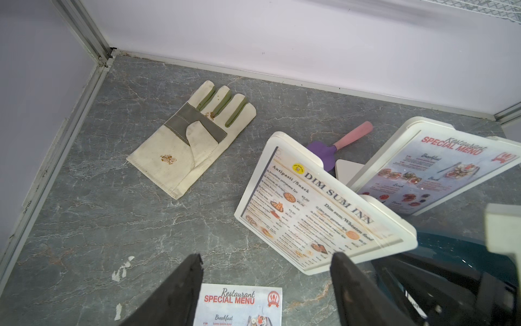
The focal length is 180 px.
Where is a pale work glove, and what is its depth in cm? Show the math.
Position in the image: (192, 141)
Endpoints: (151, 179), (231, 95)
Size in the image = sqrt((231 - 151)^2 + (179 - 95)^2) = 116 px
Physical size: about 24.4 cm
Distance = focal length * physical size / size in the image = 180 * 24.4 / 116 = 37.9 cm
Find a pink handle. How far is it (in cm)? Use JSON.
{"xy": [339, 144], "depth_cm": 43.0}
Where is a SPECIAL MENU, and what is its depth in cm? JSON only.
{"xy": [439, 169], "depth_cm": 26.9}
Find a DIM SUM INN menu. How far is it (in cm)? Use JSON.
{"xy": [315, 214], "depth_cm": 21.1}
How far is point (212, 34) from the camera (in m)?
0.427
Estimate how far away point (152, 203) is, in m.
0.337
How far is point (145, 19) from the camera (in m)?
0.409
